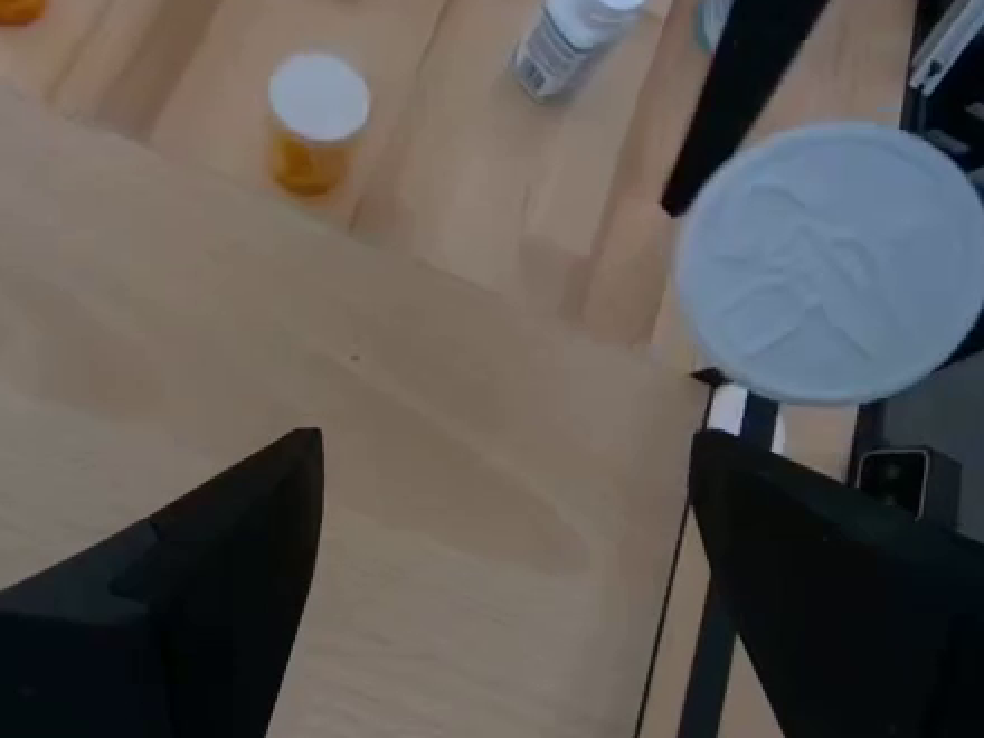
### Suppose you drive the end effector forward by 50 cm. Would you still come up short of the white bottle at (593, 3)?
no

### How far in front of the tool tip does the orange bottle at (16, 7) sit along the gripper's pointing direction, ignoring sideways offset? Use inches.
Estimated 11.5 in.

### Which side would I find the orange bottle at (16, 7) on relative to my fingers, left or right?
The orange bottle at (16, 7)? left.

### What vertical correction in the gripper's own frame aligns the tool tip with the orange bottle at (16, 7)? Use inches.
The gripper should go 3.5 in up.

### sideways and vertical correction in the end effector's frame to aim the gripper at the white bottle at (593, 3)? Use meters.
It's 0.062 m to the right and 0.093 m up in the gripper's frame.

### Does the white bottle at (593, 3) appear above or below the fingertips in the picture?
The white bottle at (593, 3) appears above the fingertips in the picture.

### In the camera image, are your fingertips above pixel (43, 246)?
No.

